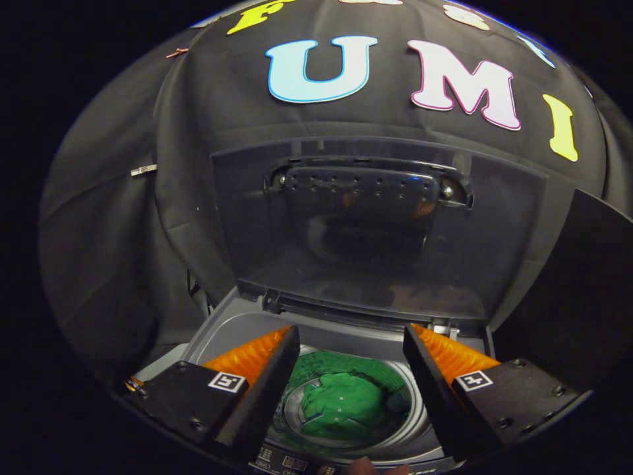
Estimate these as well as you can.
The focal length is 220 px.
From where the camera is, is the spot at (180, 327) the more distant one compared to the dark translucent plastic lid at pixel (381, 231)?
Yes
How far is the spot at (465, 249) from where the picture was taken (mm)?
Its depth is about 159 mm.
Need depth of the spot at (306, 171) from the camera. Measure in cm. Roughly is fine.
It's roughly 18 cm from the lens.
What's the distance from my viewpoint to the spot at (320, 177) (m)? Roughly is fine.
0.17 m from the camera.
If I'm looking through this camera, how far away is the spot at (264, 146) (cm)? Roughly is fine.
Looks like 20 cm.
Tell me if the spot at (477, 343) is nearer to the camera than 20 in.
Yes
